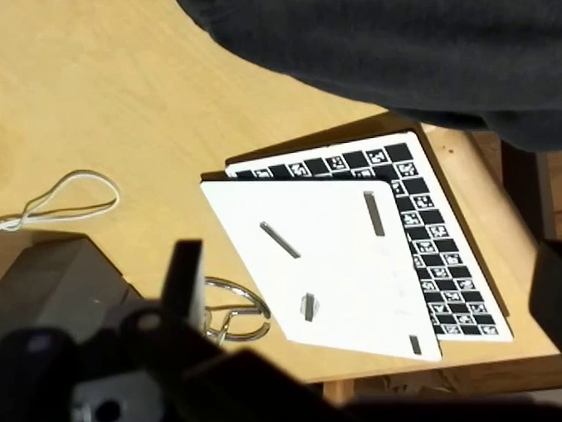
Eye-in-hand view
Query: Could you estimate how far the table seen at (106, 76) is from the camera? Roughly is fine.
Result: about 55 cm
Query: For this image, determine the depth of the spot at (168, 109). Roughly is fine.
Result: about 56 cm
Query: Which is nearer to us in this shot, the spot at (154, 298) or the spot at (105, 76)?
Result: the spot at (105, 76)
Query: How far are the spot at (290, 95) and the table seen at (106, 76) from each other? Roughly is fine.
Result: about 17 cm
